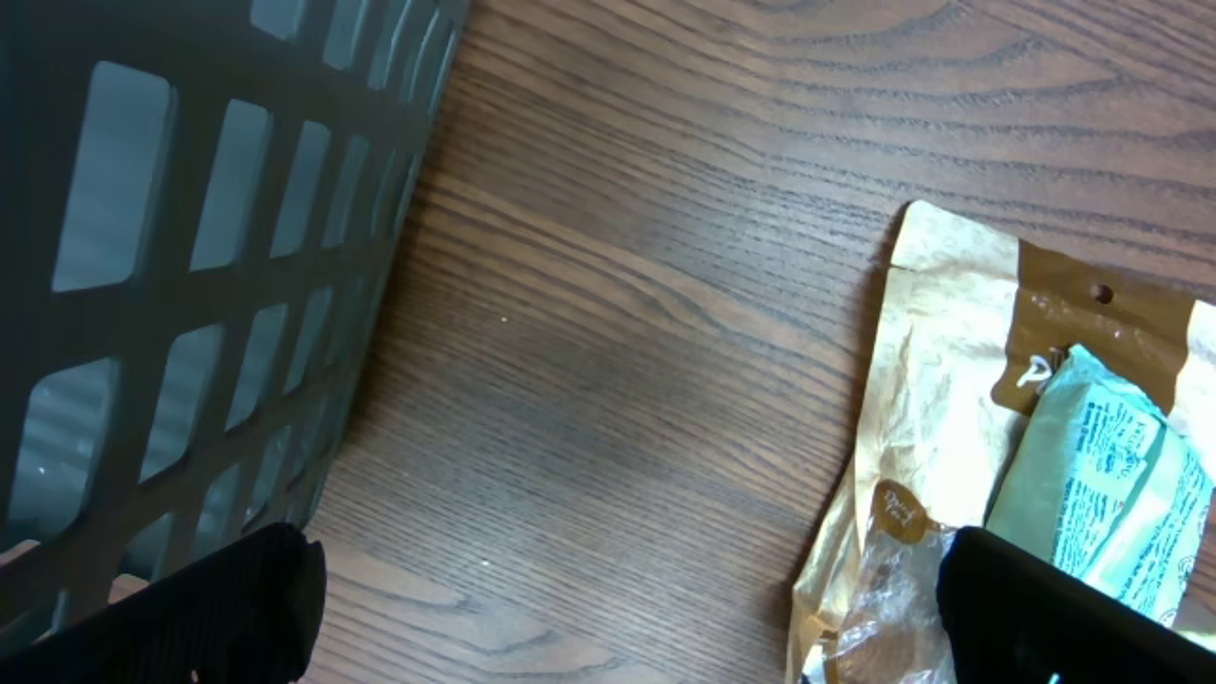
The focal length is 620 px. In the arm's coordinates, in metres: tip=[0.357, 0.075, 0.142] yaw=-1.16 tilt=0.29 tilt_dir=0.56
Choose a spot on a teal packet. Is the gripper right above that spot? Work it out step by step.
Teal packet: pixel (1104, 496)
Going straight down, the gripper lands at: (625, 368)
Error right in the image ≈ 0.152 m
Error up in the image ≈ -0.028 m
Image right, in the arm's axes = (cos(yaw), sin(yaw)) = (cos(-1.16), sin(-1.16)) = (0.399, -0.917)
Image up, in the arm's axes = (-sin(yaw), cos(yaw)) = (0.917, 0.399)
Move = error right × image right + error up × image up = 0.152 × (0.399, -0.917) + (-0.028) × (0.917, 0.399) = (0.035, -0.151) m
Target = tip + move = (0.357, 0.075) + (0.035, -0.151) = (0.392, -0.076) m
Distance to move = √(0.035² + (-0.151)²) = 0.155 m
Lined up (within 0.02 m)? 0.155 ≥ 0.02, so no
